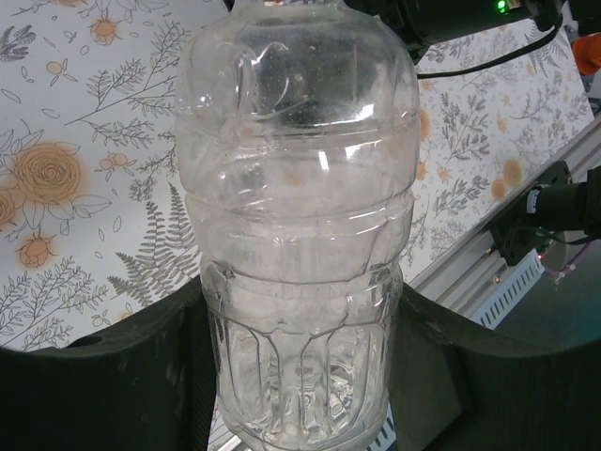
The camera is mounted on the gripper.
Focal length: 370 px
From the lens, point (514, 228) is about 0.480 m away.
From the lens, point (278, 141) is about 0.085 m away.
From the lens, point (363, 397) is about 0.109 m away.
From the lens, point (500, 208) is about 0.488 m away.
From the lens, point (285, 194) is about 0.086 m away.
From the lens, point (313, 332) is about 0.096 m away.
